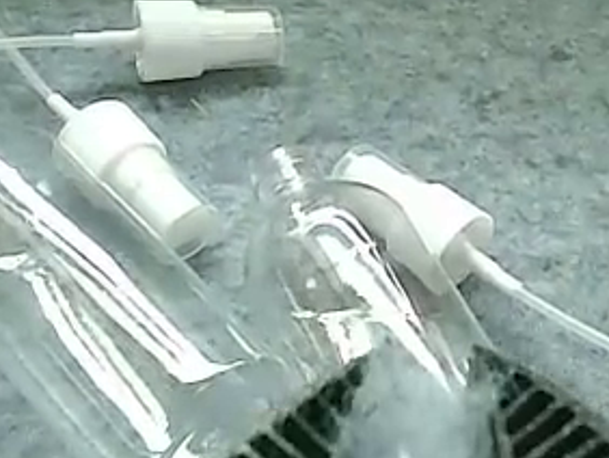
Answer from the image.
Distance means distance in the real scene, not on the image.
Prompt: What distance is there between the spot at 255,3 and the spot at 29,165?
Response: approx 9 centimetres

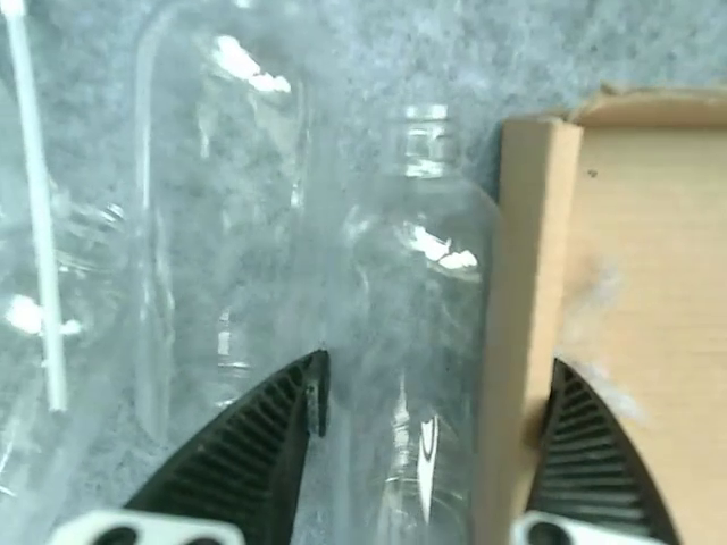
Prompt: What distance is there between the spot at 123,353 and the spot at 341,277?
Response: approx 7 centimetres

